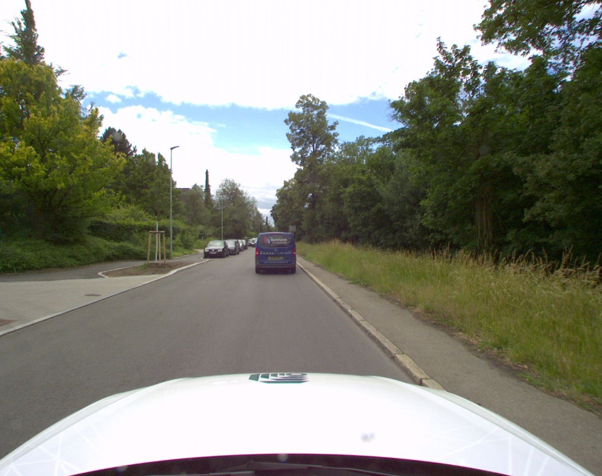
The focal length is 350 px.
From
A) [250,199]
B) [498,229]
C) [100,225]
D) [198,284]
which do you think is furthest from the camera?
[250,199]

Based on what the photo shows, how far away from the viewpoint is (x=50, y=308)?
7.25 meters

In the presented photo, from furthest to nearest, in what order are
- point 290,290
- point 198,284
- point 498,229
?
point 498,229
point 198,284
point 290,290

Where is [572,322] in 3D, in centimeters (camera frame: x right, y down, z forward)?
(300, 93, 421)

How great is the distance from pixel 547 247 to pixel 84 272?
1839cm

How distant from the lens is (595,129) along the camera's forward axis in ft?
31.5

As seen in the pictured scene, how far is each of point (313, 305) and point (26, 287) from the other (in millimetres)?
8437

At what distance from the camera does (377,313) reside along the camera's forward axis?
696cm

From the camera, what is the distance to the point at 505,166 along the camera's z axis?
46.5 feet

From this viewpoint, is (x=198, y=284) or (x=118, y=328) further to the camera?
(x=198, y=284)

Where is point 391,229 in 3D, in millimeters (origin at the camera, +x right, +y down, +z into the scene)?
(7332, -729, 30232)

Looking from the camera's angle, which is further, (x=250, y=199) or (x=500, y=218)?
(x=250, y=199)

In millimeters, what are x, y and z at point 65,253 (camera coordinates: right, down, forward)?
(-11500, 743, 16300)

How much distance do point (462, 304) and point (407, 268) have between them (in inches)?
161

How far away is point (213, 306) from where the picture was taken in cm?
796

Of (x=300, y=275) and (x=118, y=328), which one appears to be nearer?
(x=118, y=328)

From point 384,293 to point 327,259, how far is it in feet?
31.8

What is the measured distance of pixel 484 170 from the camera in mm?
14110

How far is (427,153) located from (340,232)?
1577 inches

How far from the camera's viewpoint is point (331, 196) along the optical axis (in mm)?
48545

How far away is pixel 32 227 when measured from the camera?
56.6 ft

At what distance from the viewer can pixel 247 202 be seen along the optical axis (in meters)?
75.0

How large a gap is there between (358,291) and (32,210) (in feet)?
57.6
